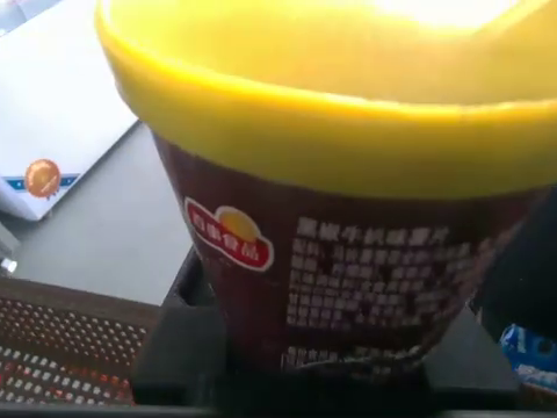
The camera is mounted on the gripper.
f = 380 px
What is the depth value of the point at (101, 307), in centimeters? ~28.5 centimeters.
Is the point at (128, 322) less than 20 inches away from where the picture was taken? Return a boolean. True
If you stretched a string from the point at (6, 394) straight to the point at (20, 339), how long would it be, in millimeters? ~46 millimeters.
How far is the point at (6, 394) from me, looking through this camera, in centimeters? ~32.2 centimeters.
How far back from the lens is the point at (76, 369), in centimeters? ~32.7 centimeters.
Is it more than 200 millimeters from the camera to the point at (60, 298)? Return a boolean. True
